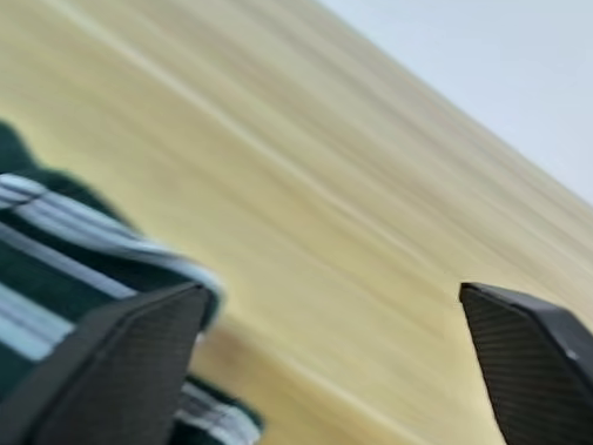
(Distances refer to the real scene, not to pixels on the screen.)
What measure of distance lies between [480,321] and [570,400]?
0.03 metres

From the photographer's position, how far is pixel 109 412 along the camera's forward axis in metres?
0.06

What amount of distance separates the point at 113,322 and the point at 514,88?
0.56 m

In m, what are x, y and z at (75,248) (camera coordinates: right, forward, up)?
(-0.086, 0.140, -0.010)

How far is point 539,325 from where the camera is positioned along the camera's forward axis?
6.4cm

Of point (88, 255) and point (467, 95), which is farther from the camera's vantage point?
point (467, 95)

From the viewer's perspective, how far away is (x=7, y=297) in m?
0.12

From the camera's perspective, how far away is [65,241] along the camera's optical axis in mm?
140

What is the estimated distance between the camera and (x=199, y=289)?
0.09m

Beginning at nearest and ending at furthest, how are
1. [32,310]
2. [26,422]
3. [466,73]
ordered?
[26,422] < [32,310] < [466,73]

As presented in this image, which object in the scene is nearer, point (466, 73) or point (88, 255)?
point (88, 255)

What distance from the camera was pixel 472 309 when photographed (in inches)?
3.58

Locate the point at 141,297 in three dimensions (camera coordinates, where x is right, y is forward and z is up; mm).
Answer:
(-33, 75, -16)

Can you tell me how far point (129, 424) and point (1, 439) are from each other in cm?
2.5

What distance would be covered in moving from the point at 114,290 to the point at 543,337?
5.41 inches

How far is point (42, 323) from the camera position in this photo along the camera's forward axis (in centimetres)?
12.4

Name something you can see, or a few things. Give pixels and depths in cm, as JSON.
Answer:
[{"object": "T-shirt", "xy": [0, 240], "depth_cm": 13.4}]

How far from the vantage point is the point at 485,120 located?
511mm
